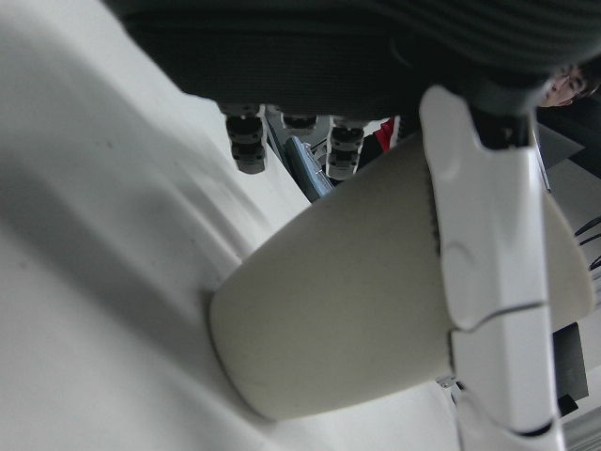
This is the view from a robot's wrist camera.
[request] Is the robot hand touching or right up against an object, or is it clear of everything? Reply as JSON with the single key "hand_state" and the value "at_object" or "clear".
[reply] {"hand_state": "at_object"}
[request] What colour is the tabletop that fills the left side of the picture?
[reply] The tabletop is white or light grey.
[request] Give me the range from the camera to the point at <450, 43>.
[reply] Approximately 65 millimetres.
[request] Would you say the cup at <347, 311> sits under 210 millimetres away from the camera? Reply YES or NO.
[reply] YES.
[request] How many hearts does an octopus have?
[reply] An octopus has three hearts.
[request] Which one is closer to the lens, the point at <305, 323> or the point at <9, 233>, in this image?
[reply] The point at <9, 233>.
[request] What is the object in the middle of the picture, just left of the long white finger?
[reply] A cup
